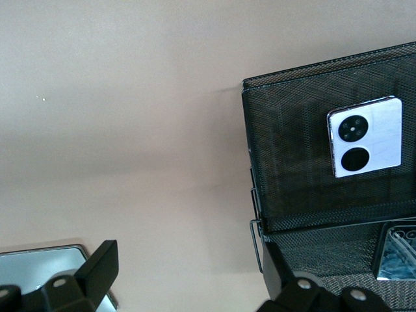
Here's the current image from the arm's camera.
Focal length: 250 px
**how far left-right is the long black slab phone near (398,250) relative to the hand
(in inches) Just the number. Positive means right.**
+9

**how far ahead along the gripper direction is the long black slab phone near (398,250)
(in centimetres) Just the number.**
10

